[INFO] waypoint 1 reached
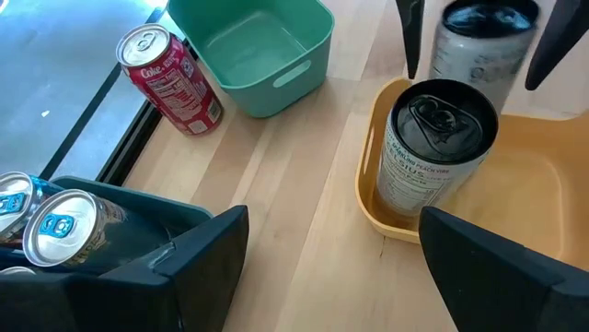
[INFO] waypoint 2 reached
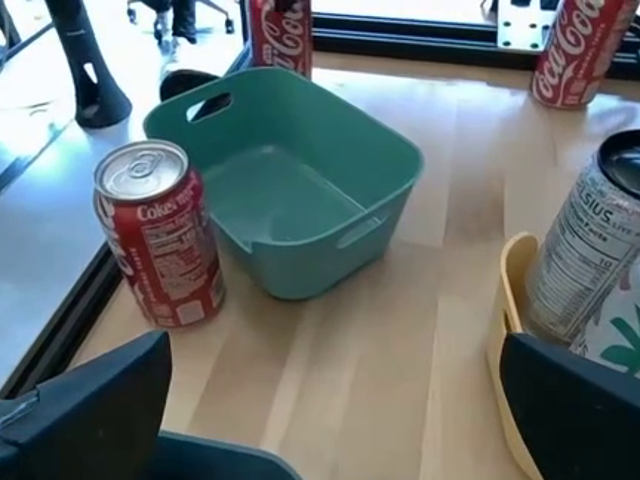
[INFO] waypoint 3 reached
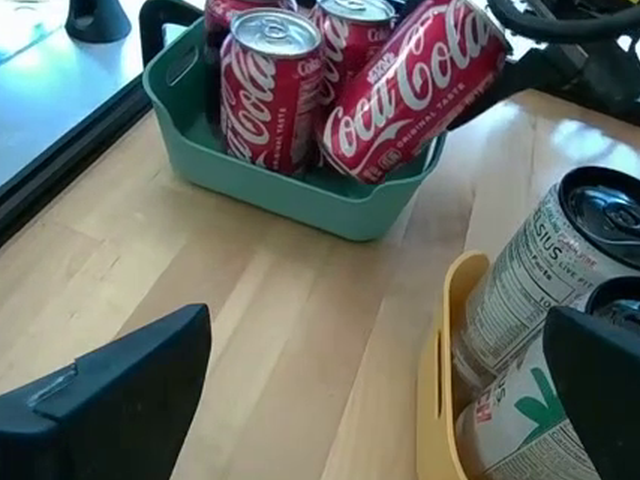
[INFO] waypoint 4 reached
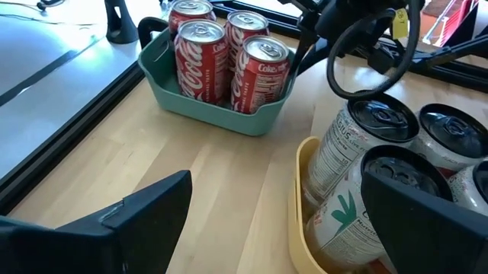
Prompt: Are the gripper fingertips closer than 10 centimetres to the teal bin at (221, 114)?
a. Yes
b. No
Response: b.

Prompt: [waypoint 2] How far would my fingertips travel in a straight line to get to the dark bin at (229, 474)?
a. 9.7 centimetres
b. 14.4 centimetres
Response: b.

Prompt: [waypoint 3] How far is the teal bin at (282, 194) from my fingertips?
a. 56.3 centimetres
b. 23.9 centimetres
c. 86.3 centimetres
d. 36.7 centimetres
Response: b.

